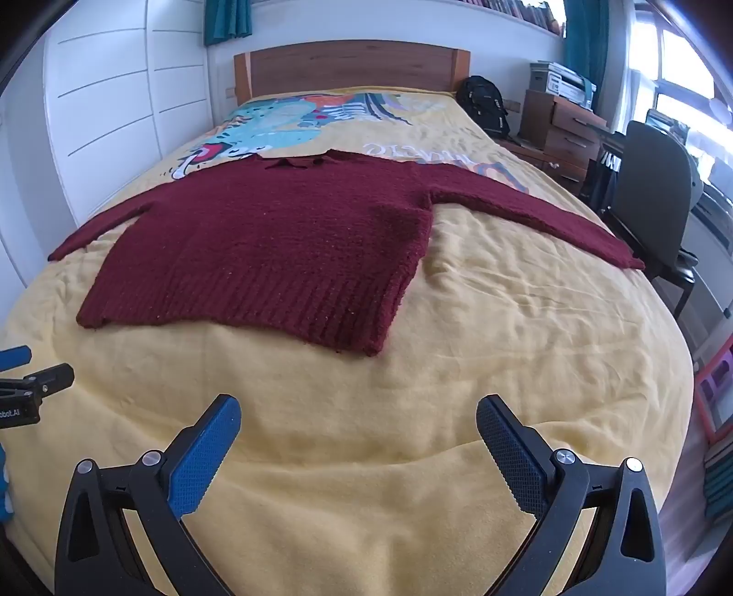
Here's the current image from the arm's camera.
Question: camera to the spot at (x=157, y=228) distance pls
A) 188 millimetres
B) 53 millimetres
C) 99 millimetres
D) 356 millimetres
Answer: D) 356 millimetres

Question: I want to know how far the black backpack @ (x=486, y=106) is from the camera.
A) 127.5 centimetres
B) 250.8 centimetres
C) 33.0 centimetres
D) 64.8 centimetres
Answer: A) 127.5 centimetres

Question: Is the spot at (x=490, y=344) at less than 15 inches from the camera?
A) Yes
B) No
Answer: A) Yes

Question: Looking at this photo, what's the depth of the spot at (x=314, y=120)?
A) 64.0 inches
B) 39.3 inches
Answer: B) 39.3 inches

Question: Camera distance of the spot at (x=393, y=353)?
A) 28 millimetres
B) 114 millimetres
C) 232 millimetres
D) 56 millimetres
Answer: C) 232 millimetres

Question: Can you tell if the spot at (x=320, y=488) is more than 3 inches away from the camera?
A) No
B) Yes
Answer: B) Yes

